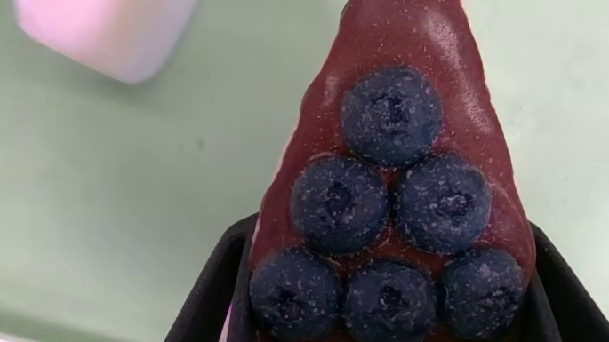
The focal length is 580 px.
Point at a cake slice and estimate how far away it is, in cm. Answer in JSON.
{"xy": [390, 262], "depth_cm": 10.0}
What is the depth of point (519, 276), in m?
0.100
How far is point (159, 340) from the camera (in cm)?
22.1
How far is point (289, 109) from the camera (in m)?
0.208
